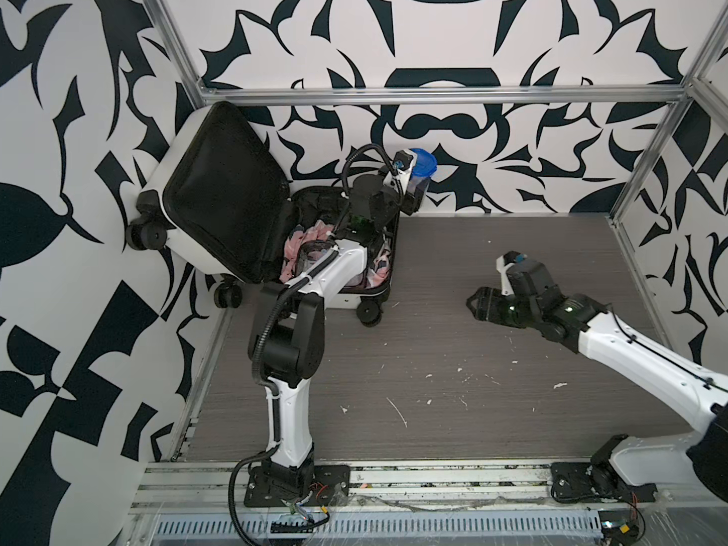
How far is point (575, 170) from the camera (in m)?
1.16
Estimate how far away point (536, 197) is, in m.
1.25
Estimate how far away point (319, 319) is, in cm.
55.3
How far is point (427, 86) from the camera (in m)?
0.96
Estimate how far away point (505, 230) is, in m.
1.27
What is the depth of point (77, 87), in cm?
63.2
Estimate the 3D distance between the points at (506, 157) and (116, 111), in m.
0.93
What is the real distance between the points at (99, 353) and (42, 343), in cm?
11.0
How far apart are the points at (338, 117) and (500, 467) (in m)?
0.93
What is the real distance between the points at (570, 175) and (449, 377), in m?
0.74
